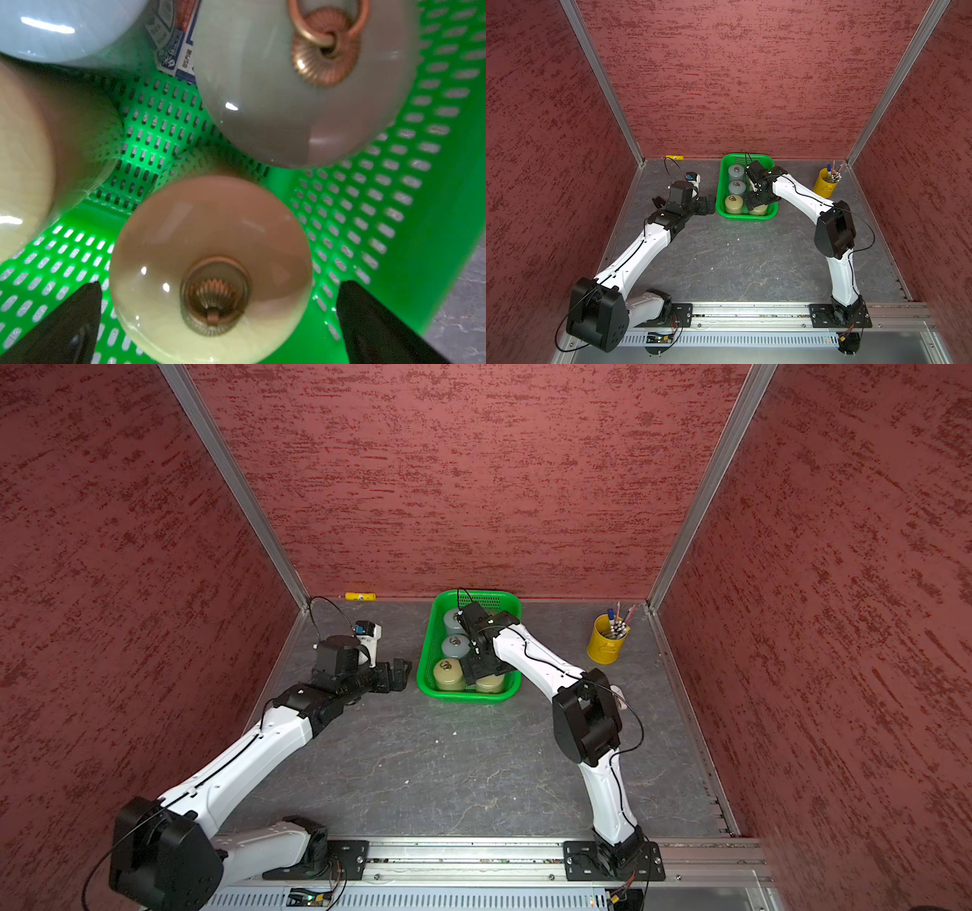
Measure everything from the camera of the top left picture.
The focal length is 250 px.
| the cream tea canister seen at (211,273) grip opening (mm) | 75 |
